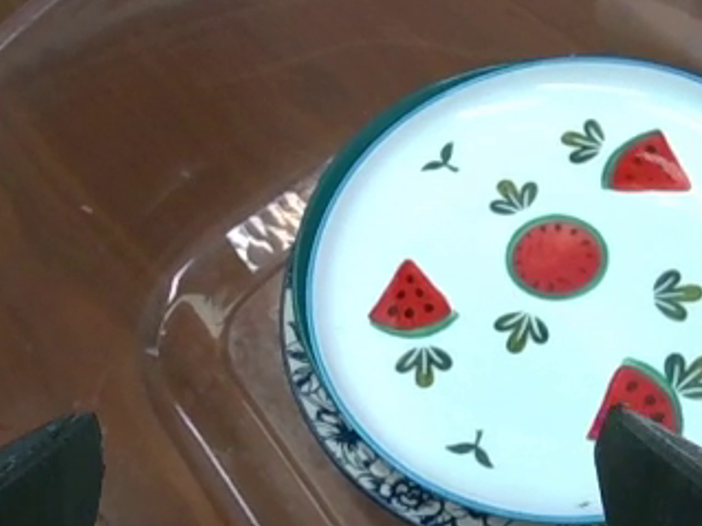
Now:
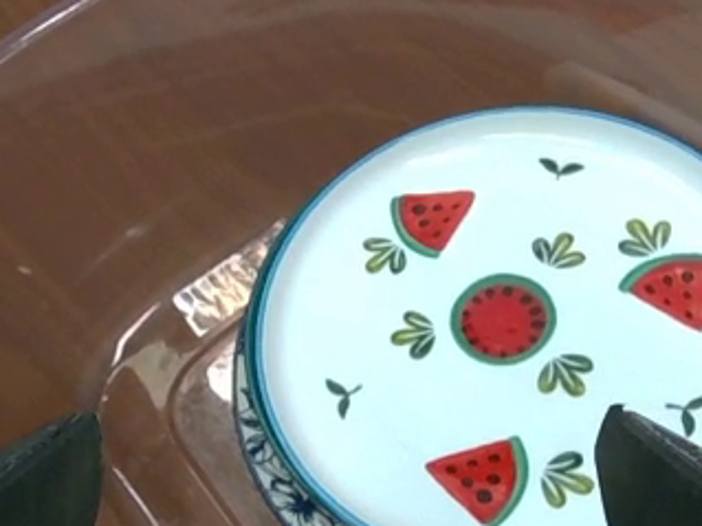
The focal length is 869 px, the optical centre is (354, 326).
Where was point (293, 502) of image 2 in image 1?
[338, 432]
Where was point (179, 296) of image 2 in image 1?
[233, 232]
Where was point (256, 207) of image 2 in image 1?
[308, 144]
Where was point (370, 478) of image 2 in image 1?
[411, 410]
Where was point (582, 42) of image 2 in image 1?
out of view
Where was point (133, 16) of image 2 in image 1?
out of view
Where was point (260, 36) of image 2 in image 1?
out of view
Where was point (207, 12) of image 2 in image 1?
out of view
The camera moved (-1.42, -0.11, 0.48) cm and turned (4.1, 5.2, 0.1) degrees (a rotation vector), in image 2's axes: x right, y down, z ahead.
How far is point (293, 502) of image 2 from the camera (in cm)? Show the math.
In image 1: (338, 432)
Lens distortion: small
Without the rotation = (338, 432) rotated by (-4.1, -5.2, -0.1) degrees = (258, 497)
Disparity in x = 258 - 293 = -35 px
Pixels from centre = 258 - 354 = -96 px
Depth = (focal length * move right - pixels from centre * move ahead) / disparity = (869 * (-1.42) - (-96) * 0.48) / (-35) = (-1233.98 - (-46.08)) / (-35) = -1187.9 / (-35) = 33.9 cm
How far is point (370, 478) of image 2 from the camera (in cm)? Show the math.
In image 1: (411, 410)
Lens distortion: small
Without the rotation = (411, 410) rotated by (-4.1, -5.2, -0.1) degrees = (332, 473)
Disparity in x = 332 - 370 = -38 px
Pixels from centre = 332 - 354 = -22 px
Depth = (focal length * move right - pixels from centre * move ahead) / disparity = (869 * (-1.42) - (-22) * 0.48) / (-38) = (-1233.98 - (-10.56)) / (-38) = -1223.42 / (-38) = 32.2 cm
